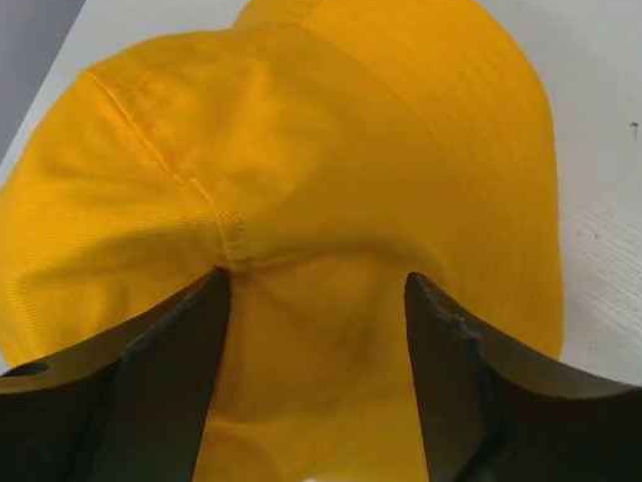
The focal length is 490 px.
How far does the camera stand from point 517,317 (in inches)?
8.05

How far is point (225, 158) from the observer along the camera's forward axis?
13.4 centimetres

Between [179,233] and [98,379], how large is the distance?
0.057 m

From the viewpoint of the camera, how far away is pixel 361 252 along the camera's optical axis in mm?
147

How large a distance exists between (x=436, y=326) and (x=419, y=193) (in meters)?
0.067

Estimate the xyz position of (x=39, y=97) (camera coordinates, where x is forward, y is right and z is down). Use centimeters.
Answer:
(53.7, -30.7, -15.7)

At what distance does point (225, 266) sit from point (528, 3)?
28.8 cm

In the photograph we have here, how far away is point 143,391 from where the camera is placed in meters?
0.085

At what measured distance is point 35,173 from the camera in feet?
0.443

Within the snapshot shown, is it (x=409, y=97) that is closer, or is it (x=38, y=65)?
(x=409, y=97)

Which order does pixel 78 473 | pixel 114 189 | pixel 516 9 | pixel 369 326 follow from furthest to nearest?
pixel 516 9 → pixel 369 326 → pixel 114 189 → pixel 78 473

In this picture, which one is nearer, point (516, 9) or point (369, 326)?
point (369, 326)

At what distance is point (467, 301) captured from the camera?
0.181 metres

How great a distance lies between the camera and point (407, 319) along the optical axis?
0.474 feet

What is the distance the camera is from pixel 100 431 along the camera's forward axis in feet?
0.228

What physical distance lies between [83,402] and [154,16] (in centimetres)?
47.9

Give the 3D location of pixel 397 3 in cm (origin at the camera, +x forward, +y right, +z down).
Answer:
(19.0, 3.0, -9.4)

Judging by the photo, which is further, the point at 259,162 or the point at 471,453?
the point at 259,162

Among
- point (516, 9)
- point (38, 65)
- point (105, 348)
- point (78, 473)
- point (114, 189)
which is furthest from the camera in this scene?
point (38, 65)

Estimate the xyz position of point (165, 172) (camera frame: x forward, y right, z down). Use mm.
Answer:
(129, -41, -18)

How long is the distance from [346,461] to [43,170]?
13.9cm

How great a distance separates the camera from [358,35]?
180 mm

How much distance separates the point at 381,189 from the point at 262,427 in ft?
0.268
